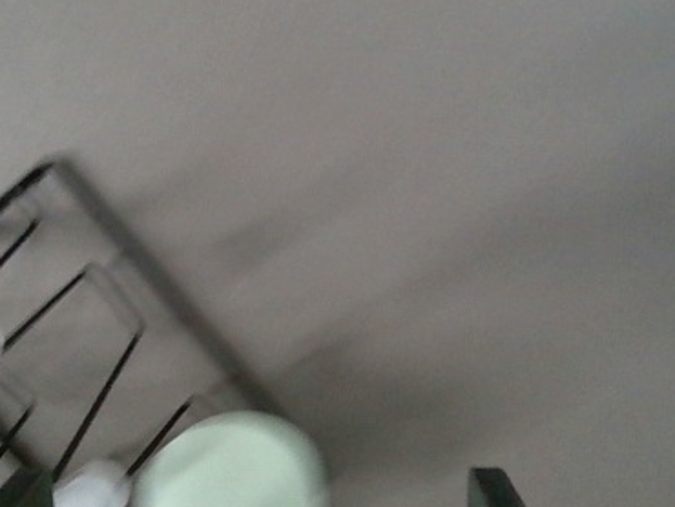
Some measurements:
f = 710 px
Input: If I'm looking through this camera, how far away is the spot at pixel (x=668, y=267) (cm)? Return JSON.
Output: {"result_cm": 36.5}
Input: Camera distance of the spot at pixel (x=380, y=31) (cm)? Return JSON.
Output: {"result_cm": 33.2}
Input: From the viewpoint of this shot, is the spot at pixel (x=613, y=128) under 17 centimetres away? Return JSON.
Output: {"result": false}
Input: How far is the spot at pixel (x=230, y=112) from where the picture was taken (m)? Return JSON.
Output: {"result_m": 0.339}
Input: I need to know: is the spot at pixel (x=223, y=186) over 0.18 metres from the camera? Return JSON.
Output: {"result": true}
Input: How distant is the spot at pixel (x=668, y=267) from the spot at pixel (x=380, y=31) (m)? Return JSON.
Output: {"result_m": 0.187}
